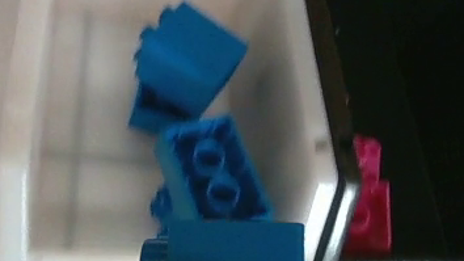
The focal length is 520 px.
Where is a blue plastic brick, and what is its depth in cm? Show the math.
Pixel: (211, 179)
Endpoints: (166, 187), (252, 164)
Size in pixels = √((252 − 166)² + (187 − 164)²) = 89 px
Real size ≈ 3.6 cm
Depth = focal length × real size ÷ size in pixels = 520 × 3.6 ÷ 89 = 21.0 cm
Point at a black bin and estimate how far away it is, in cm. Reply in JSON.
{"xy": [421, 67], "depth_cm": 31.9}
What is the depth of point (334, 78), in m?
0.22
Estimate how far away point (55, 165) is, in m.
0.25
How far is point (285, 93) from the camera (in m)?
0.23
